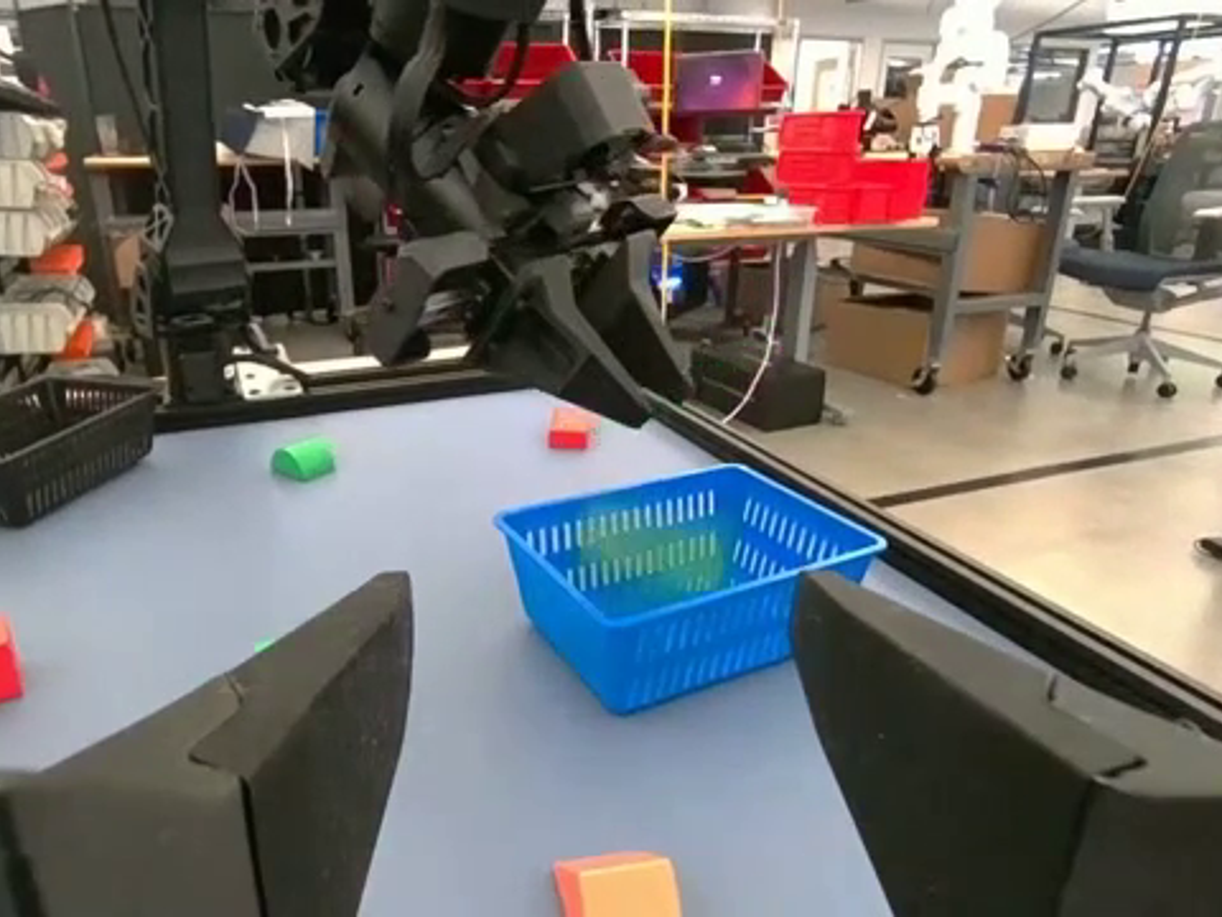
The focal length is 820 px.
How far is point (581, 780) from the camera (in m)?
0.310
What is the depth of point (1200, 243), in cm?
346.3
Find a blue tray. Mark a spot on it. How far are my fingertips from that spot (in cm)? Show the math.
Where the fingertips would meet: at (603, 602), depth ≈ 10.9 cm
Blue tray: at (663, 564), depth ≈ 44.3 cm
Ahead = object depth - fingertip depth = 44.3 - 10.9 = 33.4 cm
Right of the fingertips ≈ 6.5 cm
Down from the fingertips ≈ 3.6 cm
Total distance = √(ahead² + right² + down²) = √(33.4² + 6.5² + 3.6²) = 34.2 cm
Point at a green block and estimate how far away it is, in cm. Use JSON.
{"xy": [306, 459], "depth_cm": 58.3}
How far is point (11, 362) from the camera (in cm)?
249.7
